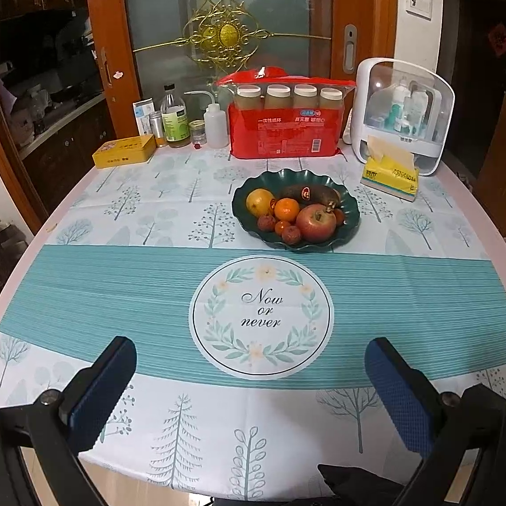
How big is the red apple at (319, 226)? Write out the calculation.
Physical span ~ 6.3 cm
Opposite edges: (306, 206), (327, 239)
Span in the image = sqrt((327 - 306)**2 + (239 - 206)**2) = 39 px
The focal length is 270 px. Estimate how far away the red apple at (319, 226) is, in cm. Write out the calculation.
Depth = focal length * physical span / span in the image = 270 * 6.3 / 39 = 43.6 cm
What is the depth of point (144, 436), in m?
0.260
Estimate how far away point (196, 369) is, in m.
0.321
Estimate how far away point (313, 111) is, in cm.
56.2
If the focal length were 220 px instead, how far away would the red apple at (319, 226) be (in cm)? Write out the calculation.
Depth = focal length * physical span / span in the image = 220 * 6.3 / 39 = 35.5 cm
